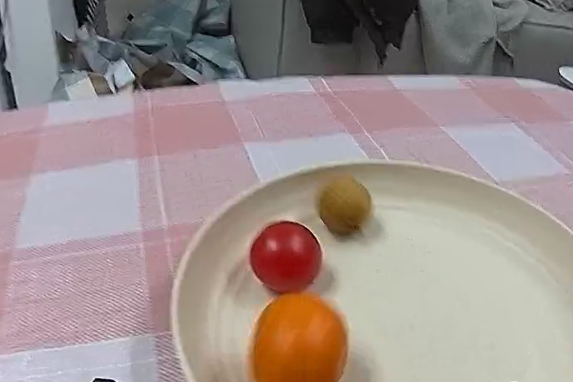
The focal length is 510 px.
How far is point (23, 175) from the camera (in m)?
0.297
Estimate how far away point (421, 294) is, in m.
0.233
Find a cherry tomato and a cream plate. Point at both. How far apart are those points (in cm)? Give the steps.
Cherry tomato: at (285, 252), depth ≈ 21.4 cm
Cream plate: at (461, 290), depth ≈ 23.6 cm
Offset in the image plane ≈ 8.4 cm
Depth offset = 23.6 − 21.4 = 2.2 cm
Total distance = √(offset in the image plane² + depth offset²) = √(8.4² + 2.2²) = 8.7 cm
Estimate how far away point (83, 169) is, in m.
0.306
